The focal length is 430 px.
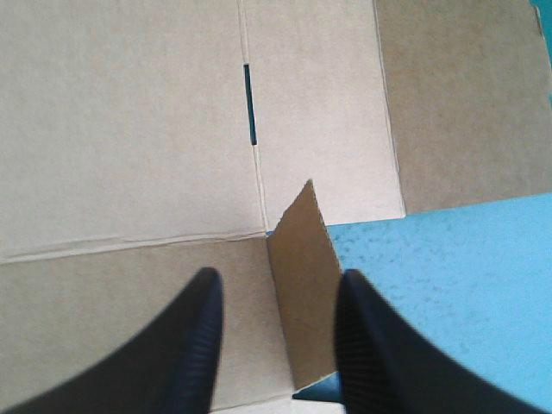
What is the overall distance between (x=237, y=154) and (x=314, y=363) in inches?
5.57

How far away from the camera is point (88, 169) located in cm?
27.0

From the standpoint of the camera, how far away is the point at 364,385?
0.293ft

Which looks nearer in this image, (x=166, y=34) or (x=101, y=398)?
(x=101, y=398)

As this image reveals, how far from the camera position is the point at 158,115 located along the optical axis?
0.29m

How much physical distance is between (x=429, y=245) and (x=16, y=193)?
10.94 inches

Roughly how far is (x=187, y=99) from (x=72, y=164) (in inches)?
3.34

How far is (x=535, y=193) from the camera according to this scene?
346 millimetres

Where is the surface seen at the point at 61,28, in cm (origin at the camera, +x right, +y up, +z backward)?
(-14.0, 10.4, -28.3)

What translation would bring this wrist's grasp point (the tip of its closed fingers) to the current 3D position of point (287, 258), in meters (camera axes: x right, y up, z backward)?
(0.006, -0.010, -0.131)

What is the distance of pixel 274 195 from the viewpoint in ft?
0.97

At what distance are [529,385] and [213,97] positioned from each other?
0.31 metres

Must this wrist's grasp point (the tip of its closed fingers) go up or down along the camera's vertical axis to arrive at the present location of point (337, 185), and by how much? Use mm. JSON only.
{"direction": "up", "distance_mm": 33}

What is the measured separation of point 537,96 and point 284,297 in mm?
280

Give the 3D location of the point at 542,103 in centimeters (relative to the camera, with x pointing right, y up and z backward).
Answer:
(22.8, 7.1, -36.6)

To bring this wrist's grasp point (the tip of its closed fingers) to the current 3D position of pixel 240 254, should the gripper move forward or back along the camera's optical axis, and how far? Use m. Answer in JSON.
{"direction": "forward", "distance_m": 0.160}

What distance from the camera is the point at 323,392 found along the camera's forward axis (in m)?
0.28

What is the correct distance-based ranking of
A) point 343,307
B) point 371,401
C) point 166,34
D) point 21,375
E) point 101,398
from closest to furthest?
point 101,398 < point 371,401 < point 343,307 < point 21,375 < point 166,34

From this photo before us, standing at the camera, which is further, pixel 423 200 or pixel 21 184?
pixel 423 200

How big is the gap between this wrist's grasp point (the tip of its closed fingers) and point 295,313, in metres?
0.14

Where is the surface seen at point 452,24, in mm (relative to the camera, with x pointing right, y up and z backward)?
(148, 136, -359)

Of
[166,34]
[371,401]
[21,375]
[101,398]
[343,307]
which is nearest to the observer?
[101,398]

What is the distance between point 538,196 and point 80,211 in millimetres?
342

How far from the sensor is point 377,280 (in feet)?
0.99

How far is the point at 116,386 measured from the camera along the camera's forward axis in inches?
2.57

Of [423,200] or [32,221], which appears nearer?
[32,221]

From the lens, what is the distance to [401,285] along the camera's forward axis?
304 mm
